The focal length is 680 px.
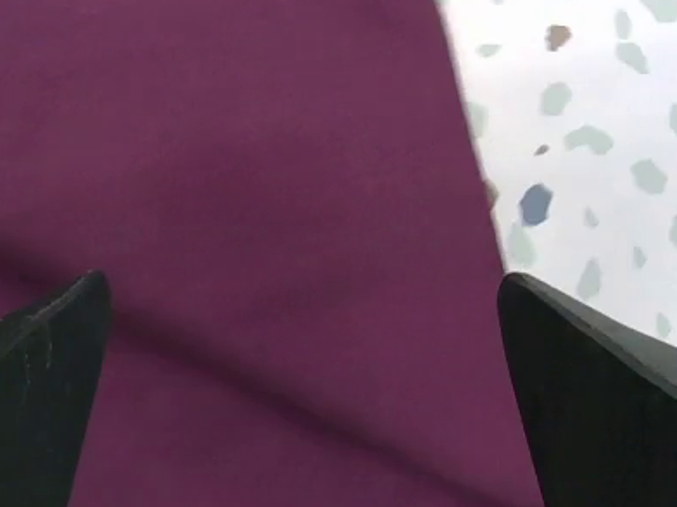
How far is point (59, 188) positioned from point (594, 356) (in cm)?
17.8

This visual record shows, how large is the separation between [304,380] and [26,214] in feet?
0.356

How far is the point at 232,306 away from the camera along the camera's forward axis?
0.764ft

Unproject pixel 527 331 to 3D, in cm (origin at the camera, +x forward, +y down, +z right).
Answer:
(13.4, 1.5, 3.6)

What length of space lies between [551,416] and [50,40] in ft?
0.625

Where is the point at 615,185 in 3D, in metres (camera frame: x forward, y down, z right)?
(0.263, -0.026, 0.106)

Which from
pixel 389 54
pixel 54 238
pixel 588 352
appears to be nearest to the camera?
pixel 588 352

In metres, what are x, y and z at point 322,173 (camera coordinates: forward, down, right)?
(0.237, -0.028, -0.006)

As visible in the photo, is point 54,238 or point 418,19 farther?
point 418,19

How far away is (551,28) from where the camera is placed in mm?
254

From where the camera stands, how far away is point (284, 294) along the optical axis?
23.7 centimetres

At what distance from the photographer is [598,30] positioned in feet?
0.848

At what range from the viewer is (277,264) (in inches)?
9.28

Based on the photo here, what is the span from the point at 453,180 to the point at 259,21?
89 mm

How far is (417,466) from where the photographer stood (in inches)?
9.77

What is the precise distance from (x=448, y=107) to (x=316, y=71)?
0.050m

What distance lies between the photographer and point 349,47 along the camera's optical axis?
238 mm

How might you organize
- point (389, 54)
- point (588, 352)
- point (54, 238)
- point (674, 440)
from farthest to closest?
point (389, 54)
point (54, 238)
point (588, 352)
point (674, 440)

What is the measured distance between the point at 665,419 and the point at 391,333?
0.535 feet

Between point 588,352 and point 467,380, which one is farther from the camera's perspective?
point 467,380

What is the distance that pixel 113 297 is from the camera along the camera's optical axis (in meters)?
0.224

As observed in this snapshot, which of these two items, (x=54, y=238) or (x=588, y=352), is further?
(x=54, y=238)

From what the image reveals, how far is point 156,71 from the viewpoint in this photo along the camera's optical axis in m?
0.224
